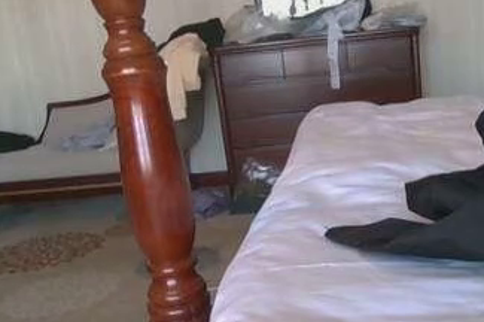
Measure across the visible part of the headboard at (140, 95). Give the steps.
True size ≈ 7.1 cm
Opposite edges: (113, 100), (164, 91)
Size in the image = √((164 − 113)² + (100 − 91)²) = 52 px
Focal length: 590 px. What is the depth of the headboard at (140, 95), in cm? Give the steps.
Depth = focal length × true size ÷ size in the image = 590 × 7.1 ÷ 52 = 80.6 cm
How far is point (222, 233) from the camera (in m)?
2.916
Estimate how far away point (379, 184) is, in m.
0.857
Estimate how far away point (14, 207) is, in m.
3.829
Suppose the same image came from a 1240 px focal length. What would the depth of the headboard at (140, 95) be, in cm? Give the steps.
Depth = focal length × true size ÷ size in the image = 1240 × 7.1 ÷ 52 = 169.3 cm
